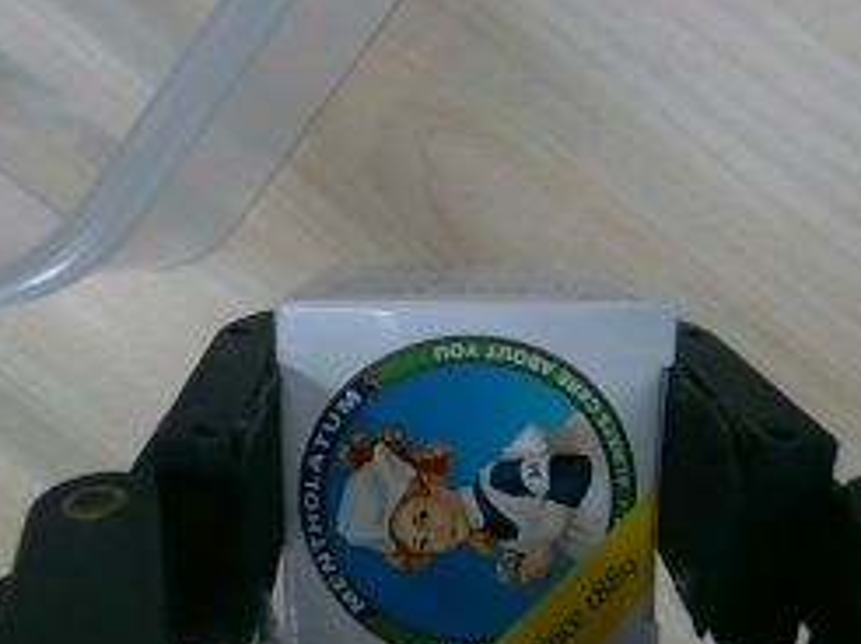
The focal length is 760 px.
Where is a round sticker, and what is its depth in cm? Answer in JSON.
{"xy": [463, 470], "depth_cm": 8.1}
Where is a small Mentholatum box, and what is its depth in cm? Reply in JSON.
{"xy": [474, 376], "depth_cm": 8.0}
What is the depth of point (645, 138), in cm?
20.6
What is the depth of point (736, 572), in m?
0.07
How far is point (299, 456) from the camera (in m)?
0.08
